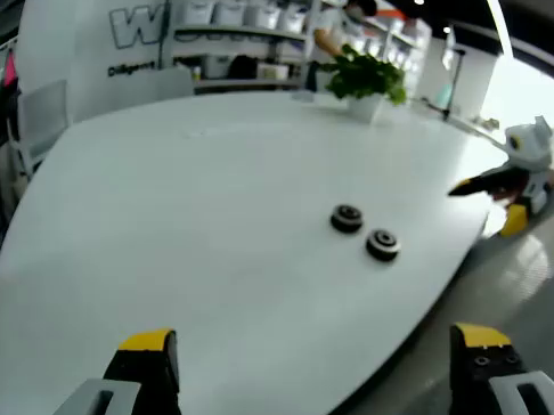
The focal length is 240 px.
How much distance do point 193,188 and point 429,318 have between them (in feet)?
1.19

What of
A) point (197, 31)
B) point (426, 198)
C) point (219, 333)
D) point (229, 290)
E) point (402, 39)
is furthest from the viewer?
point (402, 39)

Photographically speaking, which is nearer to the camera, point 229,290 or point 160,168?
point 229,290

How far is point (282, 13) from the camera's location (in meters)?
1.84

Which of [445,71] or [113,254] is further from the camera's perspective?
[445,71]

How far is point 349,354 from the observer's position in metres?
0.17

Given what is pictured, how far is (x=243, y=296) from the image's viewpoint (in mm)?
214

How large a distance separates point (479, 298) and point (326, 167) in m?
0.36

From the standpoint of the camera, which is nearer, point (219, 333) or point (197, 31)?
point (219, 333)

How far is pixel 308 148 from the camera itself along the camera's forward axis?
0.54 m

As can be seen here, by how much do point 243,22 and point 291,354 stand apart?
2.50 metres

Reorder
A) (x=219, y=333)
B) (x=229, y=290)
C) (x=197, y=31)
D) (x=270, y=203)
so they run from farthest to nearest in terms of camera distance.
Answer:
(x=197, y=31)
(x=270, y=203)
(x=229, y=290)
(x=219, y=333)

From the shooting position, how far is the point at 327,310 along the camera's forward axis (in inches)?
8.12

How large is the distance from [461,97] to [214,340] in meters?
5.53

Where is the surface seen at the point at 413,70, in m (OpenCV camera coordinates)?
(2.485, -2.692, 3.558)

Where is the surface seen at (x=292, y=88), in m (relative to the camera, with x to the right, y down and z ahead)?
(0.154, -1.478, 2.755)

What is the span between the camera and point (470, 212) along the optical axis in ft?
1.26

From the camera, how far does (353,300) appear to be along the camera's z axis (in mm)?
216

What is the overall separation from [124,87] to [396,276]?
52.53 inches

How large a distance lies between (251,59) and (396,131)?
5.836 feet

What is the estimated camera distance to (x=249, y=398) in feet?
0.45

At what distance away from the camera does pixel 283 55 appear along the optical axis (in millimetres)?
2592

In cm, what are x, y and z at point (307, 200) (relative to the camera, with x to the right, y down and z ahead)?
(4.5, -1.1, 35.9)
